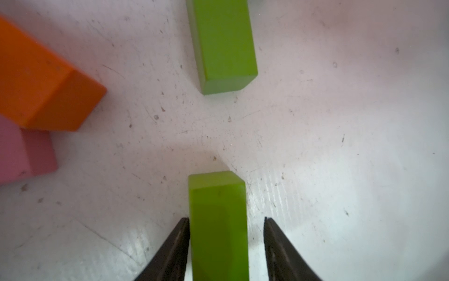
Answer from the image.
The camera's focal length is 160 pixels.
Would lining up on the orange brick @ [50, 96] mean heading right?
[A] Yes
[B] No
B
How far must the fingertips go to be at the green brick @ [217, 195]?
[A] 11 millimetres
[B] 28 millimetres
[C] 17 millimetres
B
